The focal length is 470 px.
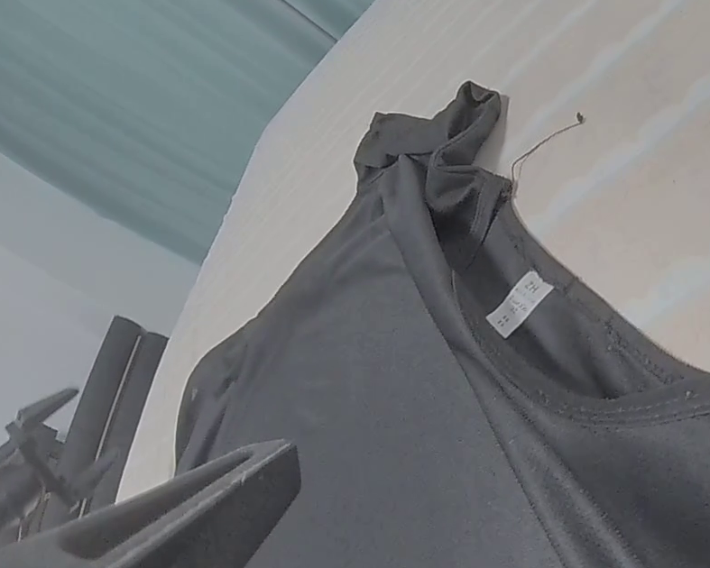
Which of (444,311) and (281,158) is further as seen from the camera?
(281,158)

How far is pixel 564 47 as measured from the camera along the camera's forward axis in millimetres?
266

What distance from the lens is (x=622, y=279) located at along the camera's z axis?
0.540ft

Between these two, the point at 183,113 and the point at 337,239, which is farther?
the point at 183,113

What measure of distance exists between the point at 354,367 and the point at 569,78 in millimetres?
231

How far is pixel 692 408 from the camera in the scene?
0.106m

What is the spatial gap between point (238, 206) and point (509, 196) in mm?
968

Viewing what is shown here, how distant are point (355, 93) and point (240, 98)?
4.371 feet

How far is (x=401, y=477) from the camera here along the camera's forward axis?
229 millimetres

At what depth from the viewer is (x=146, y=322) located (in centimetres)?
252.7

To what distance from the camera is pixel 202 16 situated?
5.254 feet

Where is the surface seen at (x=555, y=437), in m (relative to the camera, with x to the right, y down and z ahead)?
(0.064, 0.054, 0.145)

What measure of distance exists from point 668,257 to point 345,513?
212 mm

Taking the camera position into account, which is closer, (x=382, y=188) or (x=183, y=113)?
(x=382, y=188)

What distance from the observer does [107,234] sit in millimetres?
2543

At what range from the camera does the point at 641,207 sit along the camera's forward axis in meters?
0.168

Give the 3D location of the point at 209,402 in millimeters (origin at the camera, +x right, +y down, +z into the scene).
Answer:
(-164, 132, 535)

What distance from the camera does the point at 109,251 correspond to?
2.518 m

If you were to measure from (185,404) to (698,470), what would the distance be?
0.595m

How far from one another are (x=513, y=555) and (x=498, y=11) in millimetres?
441

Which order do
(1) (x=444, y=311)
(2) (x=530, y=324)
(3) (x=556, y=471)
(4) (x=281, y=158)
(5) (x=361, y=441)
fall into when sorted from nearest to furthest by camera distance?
(3) (x=556, y=471), (2) (x=530, y=324), (1) (x=444, y=311), (5) (x=361, y=441), (4) (x=281, y=158)

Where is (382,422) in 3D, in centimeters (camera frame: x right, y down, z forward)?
(1.4, 7.7, 26.2)

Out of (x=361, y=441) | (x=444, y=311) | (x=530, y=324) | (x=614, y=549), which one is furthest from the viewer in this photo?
(x=361, y=441)
